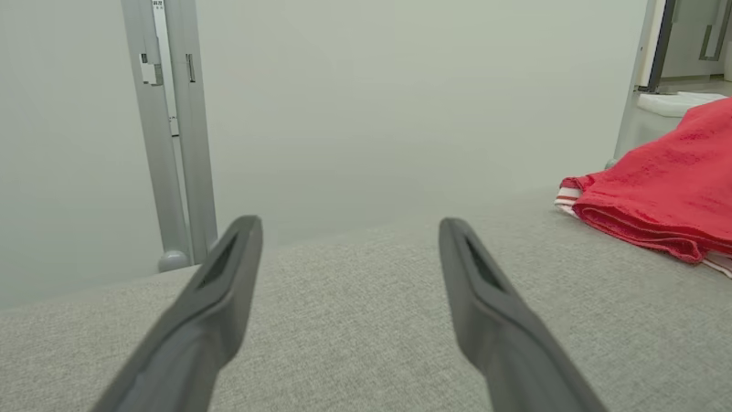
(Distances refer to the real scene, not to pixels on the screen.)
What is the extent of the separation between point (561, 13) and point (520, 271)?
0.729 metres

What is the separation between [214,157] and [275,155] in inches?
3.57

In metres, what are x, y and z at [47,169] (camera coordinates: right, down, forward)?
(-0.384, -0.045, 0.505)

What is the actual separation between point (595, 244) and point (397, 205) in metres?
0.462

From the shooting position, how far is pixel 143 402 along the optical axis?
0.059 m

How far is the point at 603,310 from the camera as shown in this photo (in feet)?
0.910

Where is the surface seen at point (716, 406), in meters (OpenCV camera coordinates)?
(0.161, 0.092, 0.209)

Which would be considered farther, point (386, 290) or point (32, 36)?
point (32, 36)

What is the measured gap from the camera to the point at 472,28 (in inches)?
30.08

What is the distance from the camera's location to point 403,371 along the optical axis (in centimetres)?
22.0

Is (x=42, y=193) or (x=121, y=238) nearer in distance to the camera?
(x=42, y=193)

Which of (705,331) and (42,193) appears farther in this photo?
(42,193)

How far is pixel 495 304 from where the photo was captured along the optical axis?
85 millimetres

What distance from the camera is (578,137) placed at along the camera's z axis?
1.021 meters

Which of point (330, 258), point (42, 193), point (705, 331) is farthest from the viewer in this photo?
point (42, 193)

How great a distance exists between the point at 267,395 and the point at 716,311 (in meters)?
0.275

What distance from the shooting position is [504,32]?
80.4 cm

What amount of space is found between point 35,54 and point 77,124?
0.285ft

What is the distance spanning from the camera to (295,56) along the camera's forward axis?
24.40 inches

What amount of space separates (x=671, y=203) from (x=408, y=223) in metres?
0.217

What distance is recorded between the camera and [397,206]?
81.1 centimetres

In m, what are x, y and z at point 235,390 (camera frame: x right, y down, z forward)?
(-0.061, 0.086, 0.203)

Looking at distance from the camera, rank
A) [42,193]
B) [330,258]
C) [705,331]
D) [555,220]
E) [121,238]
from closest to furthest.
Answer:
[705,331]
[330,258]
[555,220]
[42,193]
[121,238]
